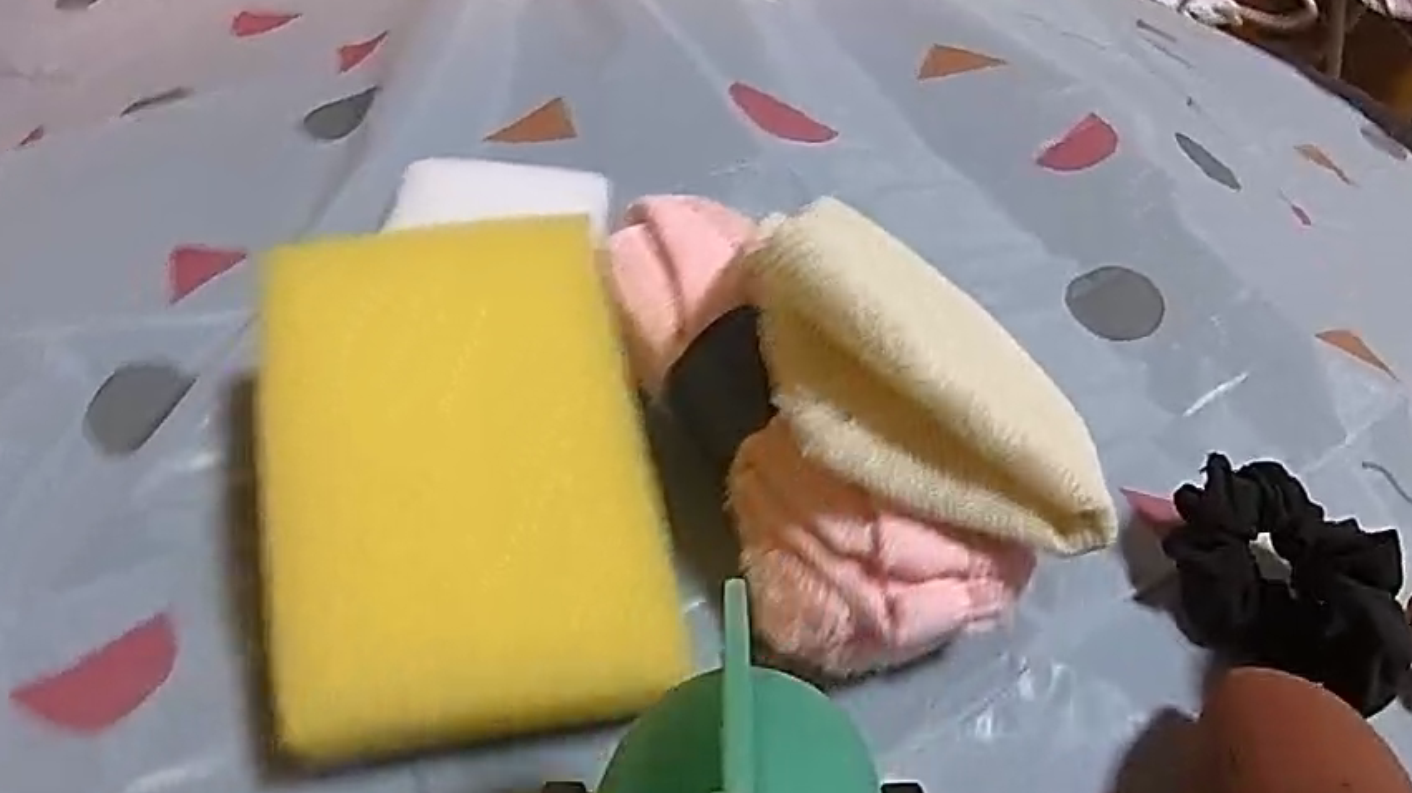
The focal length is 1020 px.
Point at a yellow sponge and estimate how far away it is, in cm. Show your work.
Position in the image: (470, 568)
Edges: (261, 511), (646, 450)
Span in pixels = √((646 − 261)² + (511 − 450)²) = 390 px
True span ≈ 6.9 cm
Distance = focal length × true span / span in pixels = 1020 × 6.9 / 390 = 18.0 cm
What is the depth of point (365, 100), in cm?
31.2
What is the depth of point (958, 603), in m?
0.182
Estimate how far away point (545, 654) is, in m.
0.163
